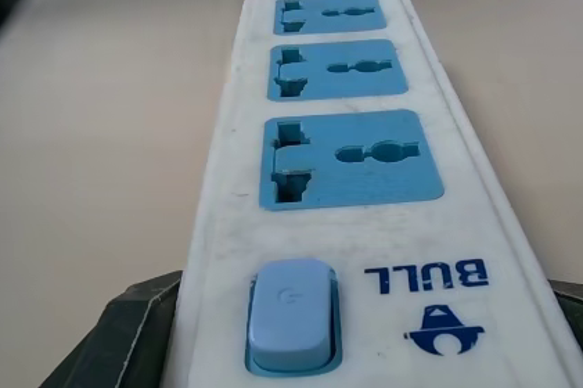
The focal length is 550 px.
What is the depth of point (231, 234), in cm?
8.6
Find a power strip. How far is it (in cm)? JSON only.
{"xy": [377, 366], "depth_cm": 6.8}
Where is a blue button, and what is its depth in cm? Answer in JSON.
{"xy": [290, 315], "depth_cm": 7.0}
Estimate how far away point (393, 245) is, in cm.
8.1
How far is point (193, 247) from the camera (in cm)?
8.4
